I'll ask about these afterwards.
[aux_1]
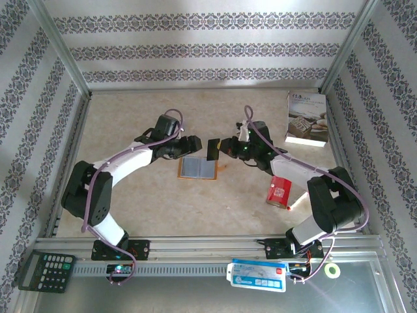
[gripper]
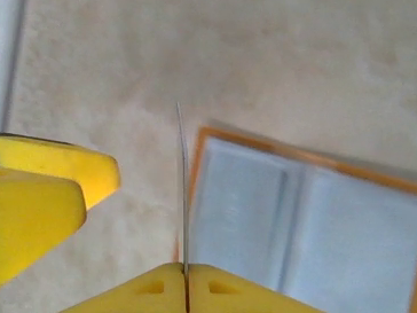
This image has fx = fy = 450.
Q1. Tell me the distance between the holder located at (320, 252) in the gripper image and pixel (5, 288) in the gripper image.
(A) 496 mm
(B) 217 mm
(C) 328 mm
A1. (A)

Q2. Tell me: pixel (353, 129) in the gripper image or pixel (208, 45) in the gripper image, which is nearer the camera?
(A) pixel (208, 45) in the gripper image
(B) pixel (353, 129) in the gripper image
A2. (B)

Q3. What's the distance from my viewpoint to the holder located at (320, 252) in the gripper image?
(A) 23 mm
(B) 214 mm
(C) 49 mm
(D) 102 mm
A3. (B)

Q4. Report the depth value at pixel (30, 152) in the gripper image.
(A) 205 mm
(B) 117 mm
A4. (A)

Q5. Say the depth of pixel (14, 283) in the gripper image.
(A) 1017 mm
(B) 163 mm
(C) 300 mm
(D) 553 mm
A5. (D)

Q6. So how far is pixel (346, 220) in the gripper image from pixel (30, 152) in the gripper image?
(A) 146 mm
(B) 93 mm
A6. (A)

